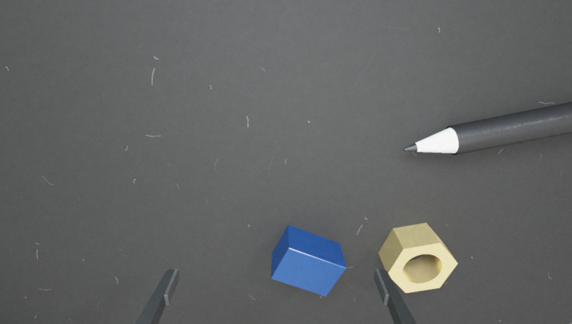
Query: is the marker at pixel 499,131 closer than 30 cm to the camera
A: Yes
B: No
Result: A
Query: Depth reading at the nut at pixel 420,267?
A: 13.5 cm
B: 5.5 cm
C: 8.6 cm
D: 21.2 cm
Result: D
Query: Check whether the distance from the camera to the block at pixel 307,261 is below 25 cm.
A: Yes
B: No
Result: A
Query: From the camera's point of view, is the spot at pixel 65,114 more than 10 cm away?
A: Yes
B: No
Result: A
Query: the depth at the spot at pixel 452,213?
A: 33.1 cm
B: 12.4 cm
C: 7.6 cm
D: 20.3 cm
Result: D
Query: Work out how far the nut at pixel 420,267 is from the marker at pixel 499,131.
A: 2.7 cm
B: 5.3 cm
C: 10.4 cm
D: 1.4 cm
Result: C
Query: Looking at this photo, is the spot at pixel 518,295 farther from the camera than the spot at pixel 558,13?
A: Yes
B: No
Result: A
